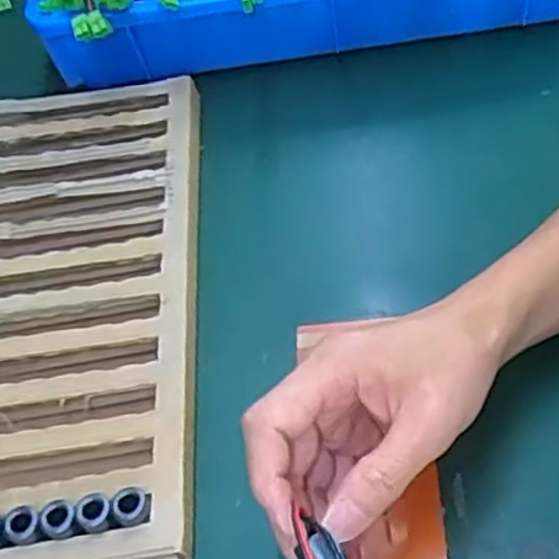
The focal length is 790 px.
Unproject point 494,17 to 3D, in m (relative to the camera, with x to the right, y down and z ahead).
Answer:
(0.164, -0.199, 0.589)

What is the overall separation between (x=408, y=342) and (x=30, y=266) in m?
0.26

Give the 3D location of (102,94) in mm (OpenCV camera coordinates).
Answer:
(-125, -134, 594)

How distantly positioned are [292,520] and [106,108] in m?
0.37

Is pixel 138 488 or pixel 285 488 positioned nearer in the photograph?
pixel 285 488

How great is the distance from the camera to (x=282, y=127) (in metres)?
0.59

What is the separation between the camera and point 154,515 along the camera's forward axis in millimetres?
399

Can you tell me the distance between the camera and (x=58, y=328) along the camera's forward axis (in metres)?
0.48

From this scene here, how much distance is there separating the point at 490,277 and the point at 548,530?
5.09 inches

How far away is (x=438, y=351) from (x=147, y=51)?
0.35 metres

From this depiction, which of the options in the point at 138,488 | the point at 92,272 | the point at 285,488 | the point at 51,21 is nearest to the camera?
the point at 285,488

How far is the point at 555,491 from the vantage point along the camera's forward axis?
1.284ft

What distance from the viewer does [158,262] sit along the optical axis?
49.6cm

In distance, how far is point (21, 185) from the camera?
548 millimetres

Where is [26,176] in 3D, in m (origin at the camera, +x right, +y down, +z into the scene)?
(-0.166, -0.068, 0.553)

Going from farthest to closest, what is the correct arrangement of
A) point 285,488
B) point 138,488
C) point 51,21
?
1. point 51,21
2. point 138,488
3. point 285,488

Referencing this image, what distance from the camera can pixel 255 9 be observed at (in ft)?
1.81

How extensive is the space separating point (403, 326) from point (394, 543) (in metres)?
0.11

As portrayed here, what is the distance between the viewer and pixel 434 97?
58.2 cm

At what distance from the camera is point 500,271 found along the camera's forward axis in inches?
15.40

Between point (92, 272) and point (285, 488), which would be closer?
point (285, 488)

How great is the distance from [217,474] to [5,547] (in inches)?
4.12

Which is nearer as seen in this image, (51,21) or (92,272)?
(92,272)
